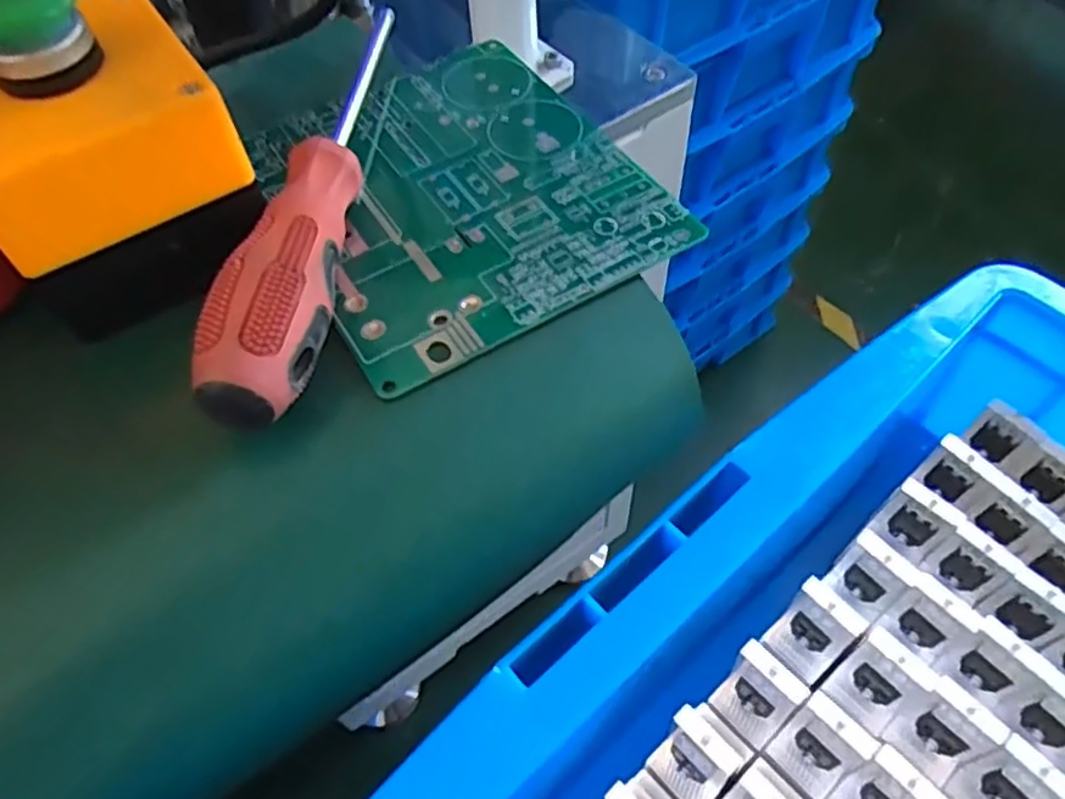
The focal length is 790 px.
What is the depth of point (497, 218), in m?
0.279
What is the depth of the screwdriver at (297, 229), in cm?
25.9
